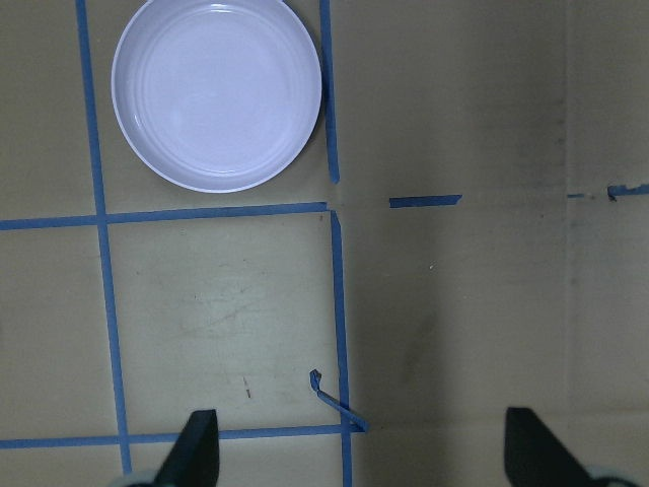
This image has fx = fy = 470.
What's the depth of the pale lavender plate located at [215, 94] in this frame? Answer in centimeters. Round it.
46 cm
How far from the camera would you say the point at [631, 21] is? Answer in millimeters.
460 mm
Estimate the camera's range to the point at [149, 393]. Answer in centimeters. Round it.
50 cm
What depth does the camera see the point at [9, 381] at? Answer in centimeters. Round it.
50 cm
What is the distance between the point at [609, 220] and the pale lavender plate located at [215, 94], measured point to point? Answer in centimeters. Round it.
42 cm
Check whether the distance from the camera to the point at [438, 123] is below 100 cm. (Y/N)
Y
